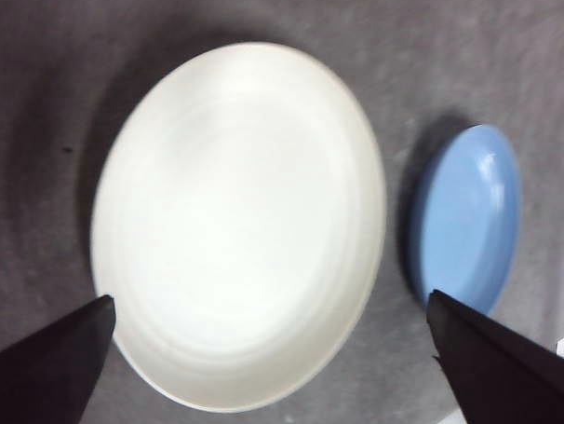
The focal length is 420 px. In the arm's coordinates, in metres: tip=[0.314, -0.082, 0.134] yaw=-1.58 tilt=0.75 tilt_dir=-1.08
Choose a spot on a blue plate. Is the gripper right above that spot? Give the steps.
Blue plate: at (467, 202)
Going straight down, the gripper lands at: (134, 260)
Gap right in the image: about 0.343 m
Gap up in the image: about 0.021 m
Image right, in the arm's axes = (cos(yaw), sin(yaw)) = (cos(-1.58), sin(-1.58)) = (-0.009, -1.000)
Image up, in the arm's axes = (-sin(yaw), cos(yaw)) = (1.000, -0.009)
Move = gap right * image right + gap up * image up = 0.343 * (-0.009, -1.000) + 0.021 * (1.000, -0.009) = (0.018, -0.343) m
Target = tip + move = (0.314, -0.082) + (0.018, -0.343) = (0.332, -0.425) m
Length of the move = sqrt(0.018^2 + (-0.343)^2) = 0.343 m
Lined up (within 0.02 m)? 0.343 >= 0.02, so no
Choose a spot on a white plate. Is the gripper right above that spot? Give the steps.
White plate: at (238, 218)
Going straight down, the gripper lands at: (134, 260)
Gap right in the image: about 0.066 m
Gap up in the image: about 0.018 m
Image right, in the arm's axes = (cos(yaw), sin(yaw)) = (cos(-1.58), sin(-1.58)) = (-0.009, -1.000)
Image up, in the arm's axes = (-sin(yaw), cos(yaw)) = (1.000, -0.009)
Move = gap right * image right + gap up * image up = 0.066 * (-0.009, -1.000) + 0.018 * (1.000, -0.009) = (0.017, -0.066) m
Target = tip + move = (0.314, -0.082) + (0.017, -0.066) = (0.331, -0.148) m
Length of the move = sqrt(0.017^2 + (-0.066)^2) = 0.068 m
Lined up (within 0.02 m)? 0.068 >= 0.02, so no
